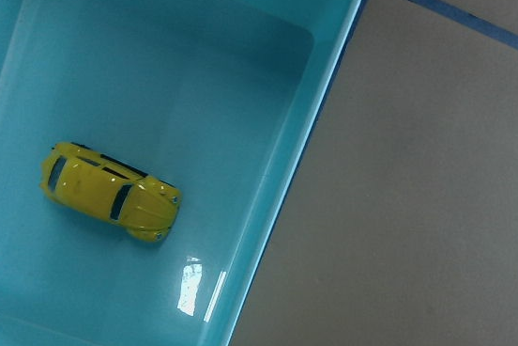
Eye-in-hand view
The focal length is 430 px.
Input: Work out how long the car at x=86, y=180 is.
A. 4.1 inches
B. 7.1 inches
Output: A
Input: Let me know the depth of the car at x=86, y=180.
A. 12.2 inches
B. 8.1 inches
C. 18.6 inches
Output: A
